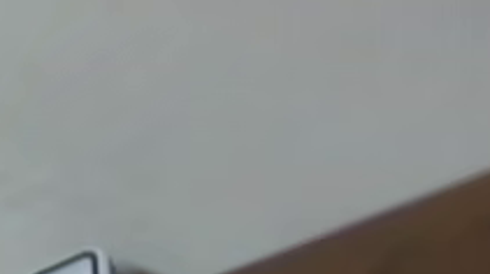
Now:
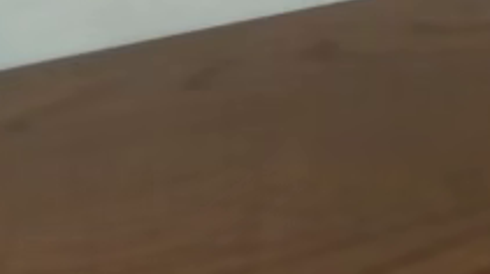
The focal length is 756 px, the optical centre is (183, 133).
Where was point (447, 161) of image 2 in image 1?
out of view
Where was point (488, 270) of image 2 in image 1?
out of view
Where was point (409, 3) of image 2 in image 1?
out of view
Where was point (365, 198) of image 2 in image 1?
out of view
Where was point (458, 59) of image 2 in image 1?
out of view
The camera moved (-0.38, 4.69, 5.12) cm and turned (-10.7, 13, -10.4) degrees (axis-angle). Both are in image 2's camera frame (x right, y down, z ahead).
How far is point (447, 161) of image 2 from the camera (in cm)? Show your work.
Match in image 1: out of view, so can't triangulate
Estimated depth ≈ 41.2 cm
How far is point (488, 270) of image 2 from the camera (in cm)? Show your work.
Match in image 1: out of view, so can't triangulate
Estimated depth ≈ 33.8 cm
